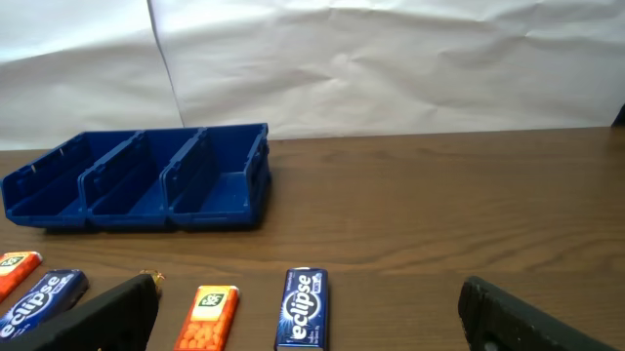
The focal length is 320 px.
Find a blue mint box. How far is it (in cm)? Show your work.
Position in the image: (303, 325)
Edges: (281, 308), (328, 310)
Apparent size = √((328 − 281)² + (310 − 308)²) = 47 px
Actual size ≈ 3.9 cm
Distance = focal length × actual size ÷ apparent size = 320 × 3.9 ÷ 47 = 26.6 cm
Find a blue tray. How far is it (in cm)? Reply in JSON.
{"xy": [183, 176], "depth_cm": 39.1}
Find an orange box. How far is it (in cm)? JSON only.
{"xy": [209, 318], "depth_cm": 26.8}
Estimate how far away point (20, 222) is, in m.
0.387
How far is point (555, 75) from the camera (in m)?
0.540
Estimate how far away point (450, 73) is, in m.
0.541
